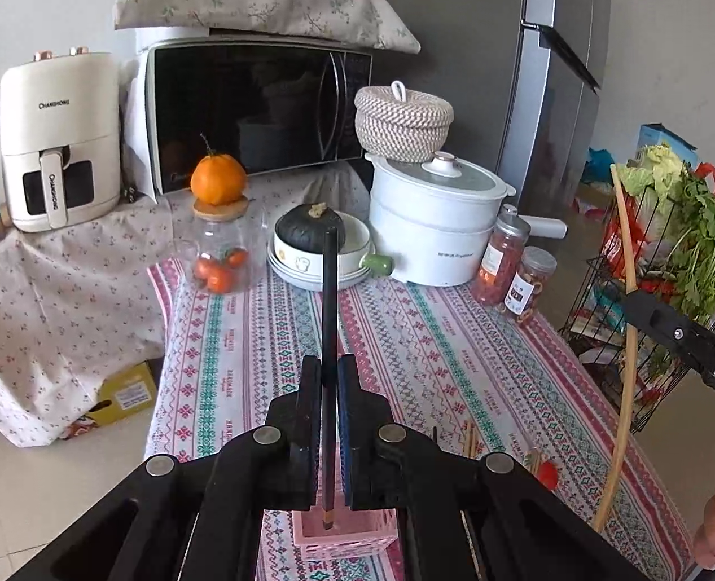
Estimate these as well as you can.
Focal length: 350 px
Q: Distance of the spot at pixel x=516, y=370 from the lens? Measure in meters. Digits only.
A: 0.450
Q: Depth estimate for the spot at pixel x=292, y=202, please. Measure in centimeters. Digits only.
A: 73.3
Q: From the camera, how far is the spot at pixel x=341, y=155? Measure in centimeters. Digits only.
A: 71.7
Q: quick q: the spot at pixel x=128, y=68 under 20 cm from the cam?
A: no
